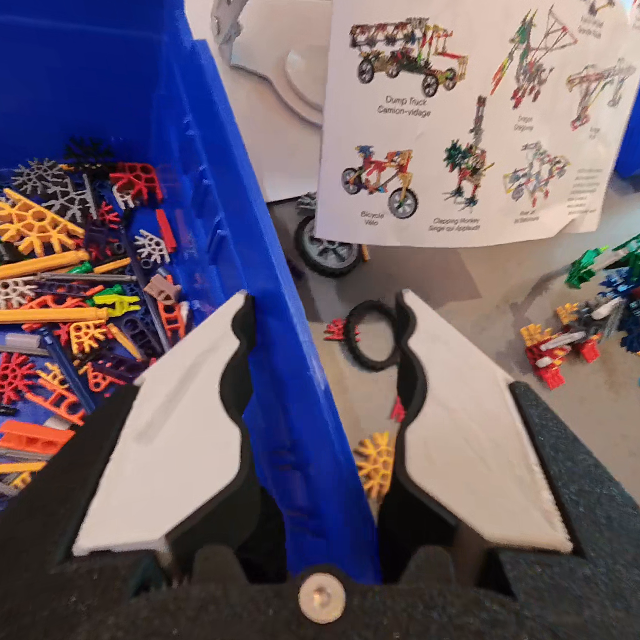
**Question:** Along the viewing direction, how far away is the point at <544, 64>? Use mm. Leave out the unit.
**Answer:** 179

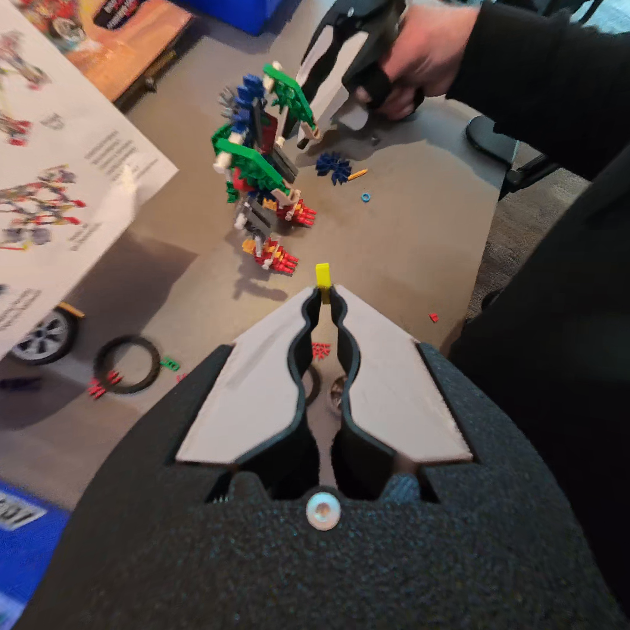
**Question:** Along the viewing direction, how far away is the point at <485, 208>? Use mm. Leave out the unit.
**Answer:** 340

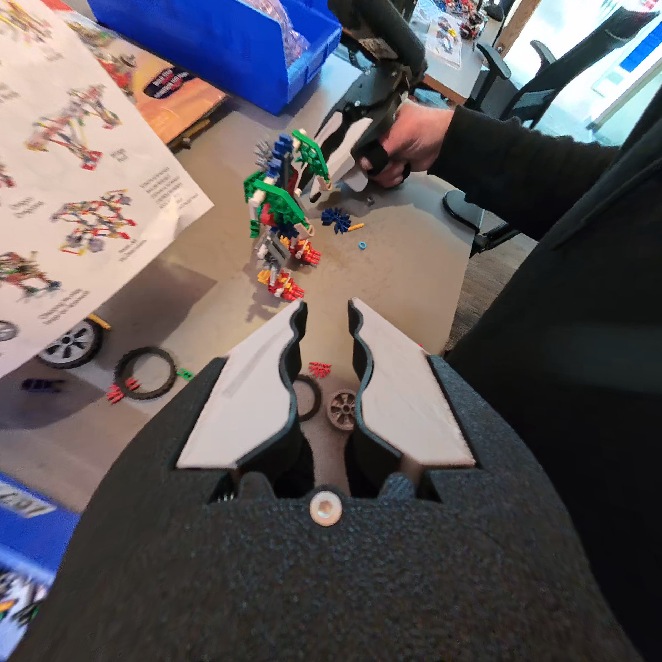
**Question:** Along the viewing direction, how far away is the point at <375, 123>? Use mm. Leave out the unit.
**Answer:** 289

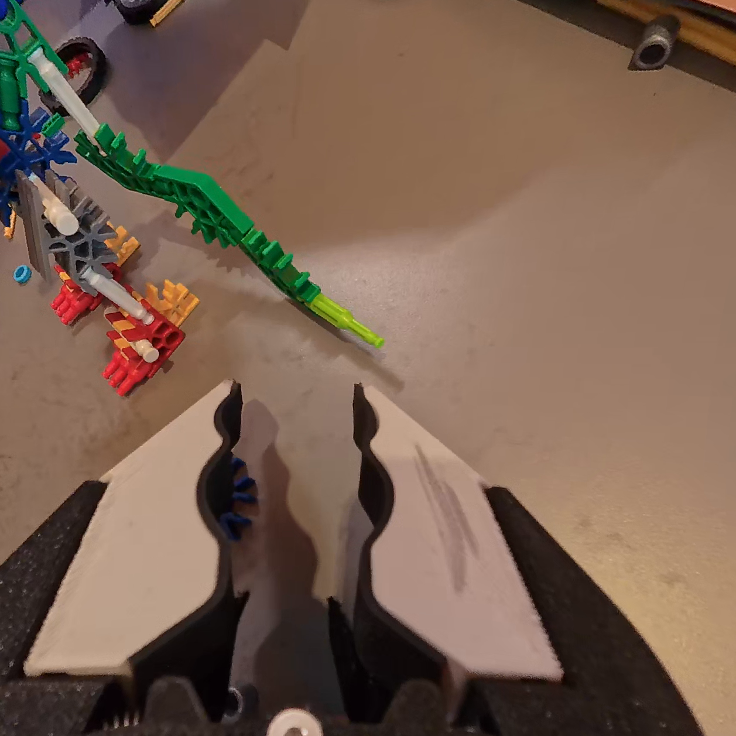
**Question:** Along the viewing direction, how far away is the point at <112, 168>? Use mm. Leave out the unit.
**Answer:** 169

